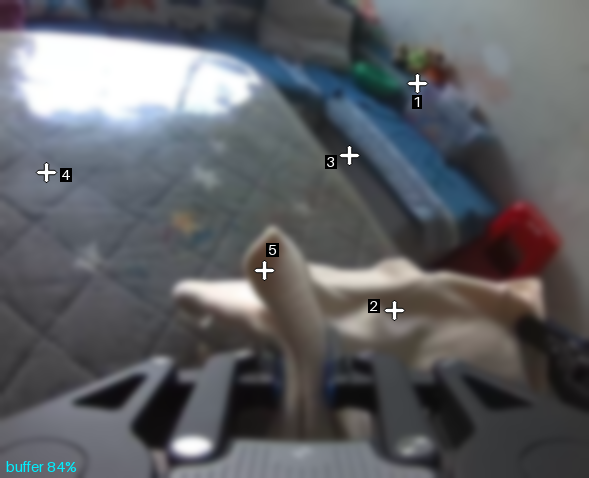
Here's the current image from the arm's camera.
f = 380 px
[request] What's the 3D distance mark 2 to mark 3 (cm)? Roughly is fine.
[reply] 140 cm.
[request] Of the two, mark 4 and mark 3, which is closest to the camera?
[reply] Mark 4.
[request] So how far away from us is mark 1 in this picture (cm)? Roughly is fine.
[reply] 184 cm.
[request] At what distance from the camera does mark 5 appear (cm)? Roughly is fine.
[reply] 14 cm.
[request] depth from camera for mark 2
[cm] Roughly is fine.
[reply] 21 cm.
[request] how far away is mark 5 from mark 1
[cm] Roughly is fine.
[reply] 201 cm.
